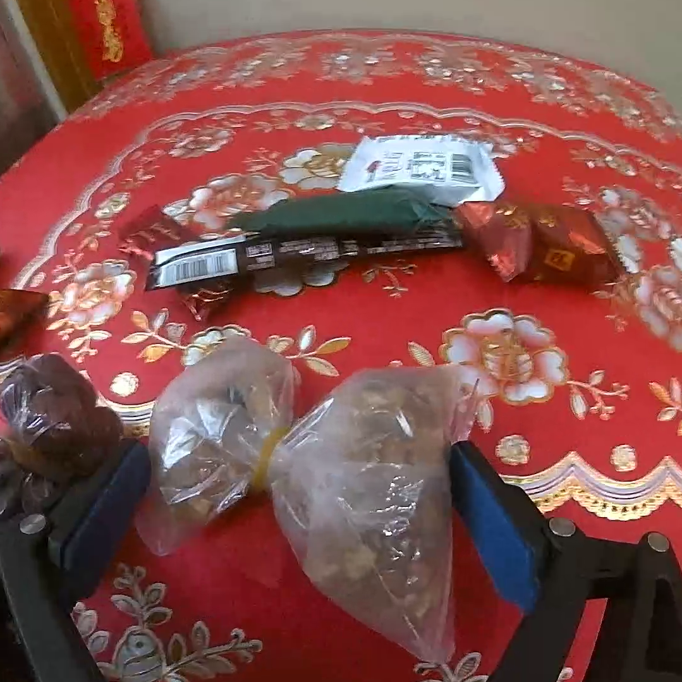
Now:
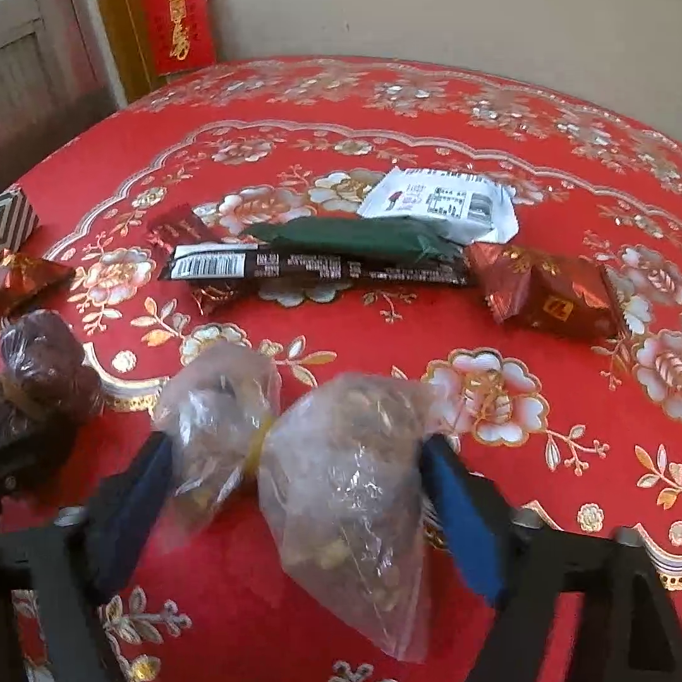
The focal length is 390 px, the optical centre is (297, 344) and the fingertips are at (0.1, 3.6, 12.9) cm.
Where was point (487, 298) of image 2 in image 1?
[490, 259]
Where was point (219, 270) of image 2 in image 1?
[210, 270]
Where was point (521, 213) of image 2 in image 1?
[501, 168]
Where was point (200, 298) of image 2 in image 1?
[192, 302]
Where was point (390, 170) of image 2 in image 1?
[360, 141]
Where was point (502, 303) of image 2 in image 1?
[507, 261]
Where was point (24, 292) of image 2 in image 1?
[0, 330]
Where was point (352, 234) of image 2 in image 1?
[342, 211]
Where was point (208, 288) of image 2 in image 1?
[200, 291]
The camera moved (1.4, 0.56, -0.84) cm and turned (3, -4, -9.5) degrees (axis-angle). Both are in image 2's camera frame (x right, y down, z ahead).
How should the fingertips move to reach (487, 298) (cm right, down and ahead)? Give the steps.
Match in image 1: (490, 259)
Lens distortion: too large to triangulate
Estimated depth ≈ 14.3 cm
Right of the camera ≈ 7.7 cm
Down from the camera ≈ -1.8 cm
Offset = (right, down, depth) - fingertips = (7.7, -1.8, 14.3) - (0.1, 3.6, 12.9) = (7.6, -5.4, 1.4) cm
If I closed now, would that point be between the fingertips? no
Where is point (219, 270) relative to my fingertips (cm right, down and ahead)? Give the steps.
Match in image 1: (210, 270)
Lens distortion: small
Corrected for the turn = (210, 270) rotated by (-3, 4, 9.5) degrees = (250, 281)
Shift in x = 250 - 219 = 31 px
Pixels from centre = 250 - 297 = -47 px
Depth = (focal length * move right - pixels from centre * move ahead) / shift = (390 * 1.4 - (-47) * (-0.84)) / 31 = (546 - 39.48) / 31 = 506.52 / 31 = 16.3 cm
Right of the camera ≈ -3.4 cm
Down from the camera ≈ -3.2 cm
Offset = (right, down, depth) - fingertips = (-3.4, -3.2, 16.3) - (0.1, 3.6, 12.9) = (-3.5, -6.8, 3.4) cm
If I closed now, would that point be between the fingertips? no
